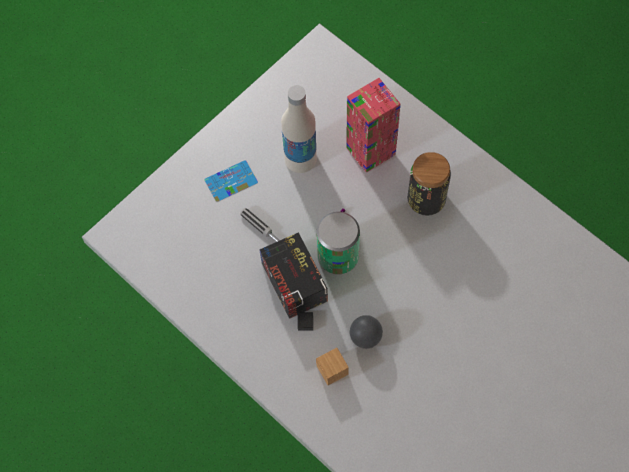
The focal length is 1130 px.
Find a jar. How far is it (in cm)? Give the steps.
Location: (428, 183)
Edges: (409, 180), (448, 187)
Apparent size = √((448 − 409)² + (187 − 180)²) = 40 px
True size ≈ 6.8 cm
Depth = focal length × true size ÷ apparent size = 1130 × 6.8 ÷ 40 = 192.1 cm
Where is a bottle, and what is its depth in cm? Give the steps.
Location: (299, 132)
Edges: (281, 129), (315, 128)
Apparent size = √((315 − 281)² + (129 − 128)²) = 34 px
True size ≈ 5.9 cm
Depth = focal length × true size ÷ apparent size = 1130 × 5.9 ÷ 34 = 196.1 cm
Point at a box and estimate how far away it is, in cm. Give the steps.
Location: (372, 124)
Edges: (347, 125), (398, 125)
Apparent size = 398 − 347 = 51 px
True size ≈ 9.1 cm
Depth = focal length × true size ÷ apparent size = 1130 × 9.1 ÷ 51 = 201.6 cm
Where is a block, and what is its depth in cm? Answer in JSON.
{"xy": [305, 321], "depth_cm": 195.7}
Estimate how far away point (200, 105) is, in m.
2.98
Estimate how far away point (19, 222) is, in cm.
284.5
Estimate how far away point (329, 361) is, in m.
1.90
